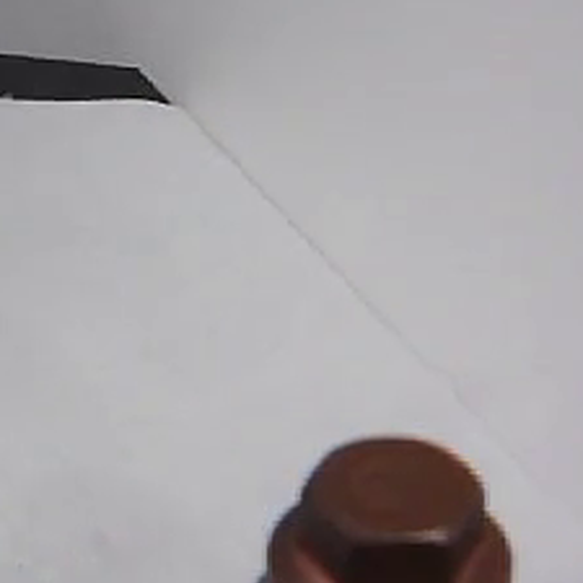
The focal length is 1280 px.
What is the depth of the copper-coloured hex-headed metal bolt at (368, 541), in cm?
11.0
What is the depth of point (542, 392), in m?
0.780
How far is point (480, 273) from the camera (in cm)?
78.9
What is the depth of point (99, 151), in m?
0.786
